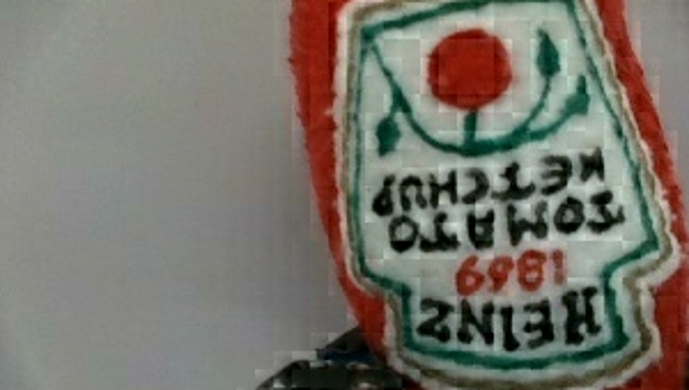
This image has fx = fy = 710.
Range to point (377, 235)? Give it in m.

I'd say 0.139 metres.

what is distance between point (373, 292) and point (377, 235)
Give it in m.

My estimate is 0.011 metres.

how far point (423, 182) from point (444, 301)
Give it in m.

0.023 metres or so.

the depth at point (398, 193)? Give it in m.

That's 0.138 metres.

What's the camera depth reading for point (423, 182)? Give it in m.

It's about 0.136 metres away.

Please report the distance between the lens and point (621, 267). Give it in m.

Looks like 0.132 metres.

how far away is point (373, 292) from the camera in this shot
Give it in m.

Around 0.139 metres.

